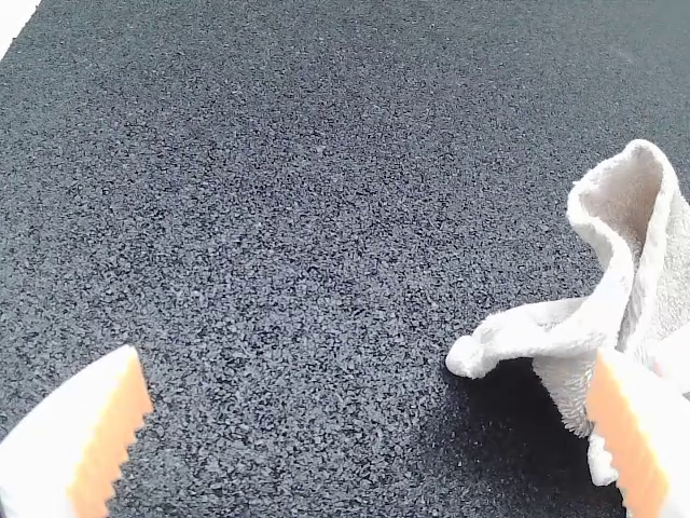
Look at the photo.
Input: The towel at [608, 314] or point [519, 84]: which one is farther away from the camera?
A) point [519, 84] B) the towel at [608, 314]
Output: A)
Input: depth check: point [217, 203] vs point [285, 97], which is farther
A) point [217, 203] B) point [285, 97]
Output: B)
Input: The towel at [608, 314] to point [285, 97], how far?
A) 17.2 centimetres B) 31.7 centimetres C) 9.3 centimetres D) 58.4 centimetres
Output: A)
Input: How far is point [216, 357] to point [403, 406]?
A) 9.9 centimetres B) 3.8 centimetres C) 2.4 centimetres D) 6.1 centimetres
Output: D)
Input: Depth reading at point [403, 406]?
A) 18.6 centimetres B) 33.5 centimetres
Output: A)
